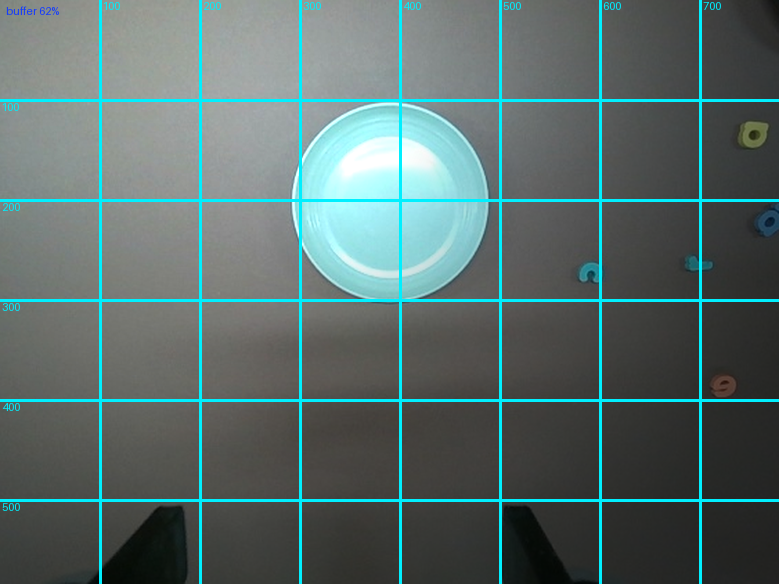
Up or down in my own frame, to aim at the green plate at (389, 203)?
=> The answer is up.
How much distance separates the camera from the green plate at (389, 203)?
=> Close to 55.7 centimetres.
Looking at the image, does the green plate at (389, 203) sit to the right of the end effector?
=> Yes.
